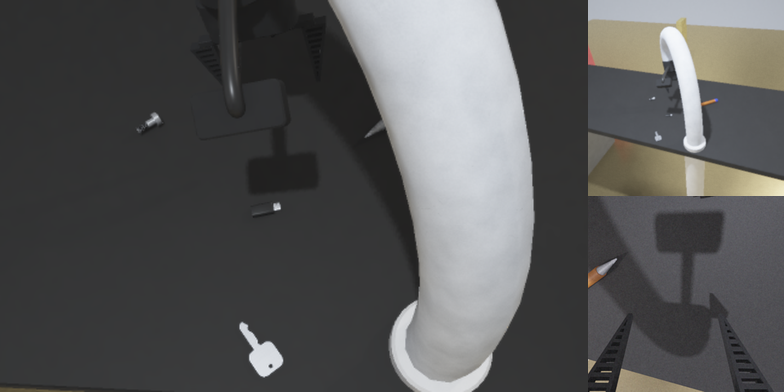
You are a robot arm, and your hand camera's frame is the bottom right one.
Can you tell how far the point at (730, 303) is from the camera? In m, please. 0.204 m
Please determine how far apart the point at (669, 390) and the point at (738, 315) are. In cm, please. 247.1 cm
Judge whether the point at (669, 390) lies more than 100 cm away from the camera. Yes
